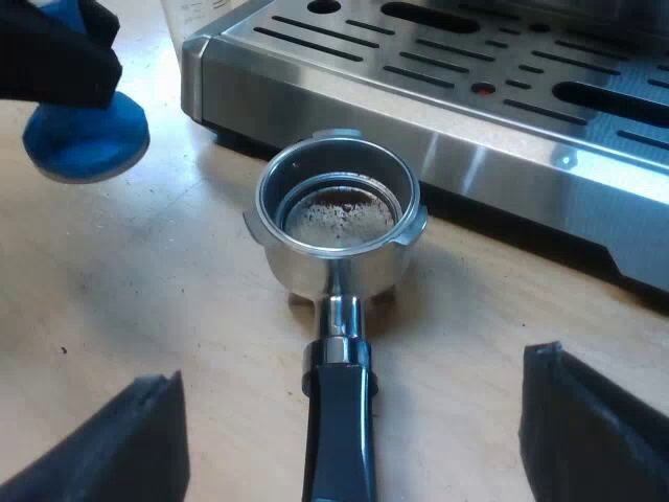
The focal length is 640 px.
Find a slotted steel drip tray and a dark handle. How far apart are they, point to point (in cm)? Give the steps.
Slotted steel drip tray: at (530, 112), depth ~ 27.4 cm
Dark handle: at (340, 441), depth ~ 19.6 cm
Offset across the image ~ 14.4 cm
Depth offset = 27.4 - 19.6 = 7.8 cm
Distance = sqrt(offset across the image**2 + depth offset**2) = sqrt(14.4**2 + 7.8**2) = 16.4 cm
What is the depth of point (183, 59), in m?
0.340
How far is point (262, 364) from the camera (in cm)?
25.5
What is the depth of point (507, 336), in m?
0.261
